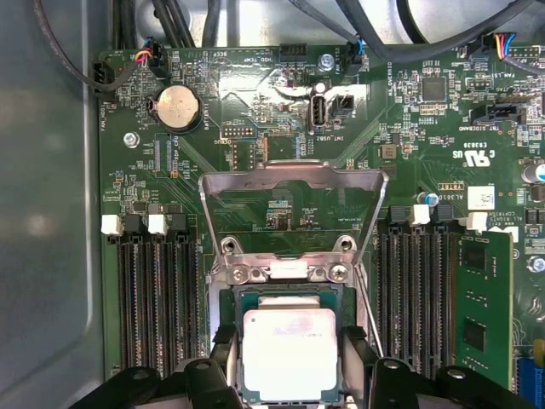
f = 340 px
Judging by the image, how wide do you think the chip at (434, 87) is?
0.011 meters

Estimate how far the chip at (434, 87) lies from the motherboard at (449, 125) in the physical scene.
0.020 meters

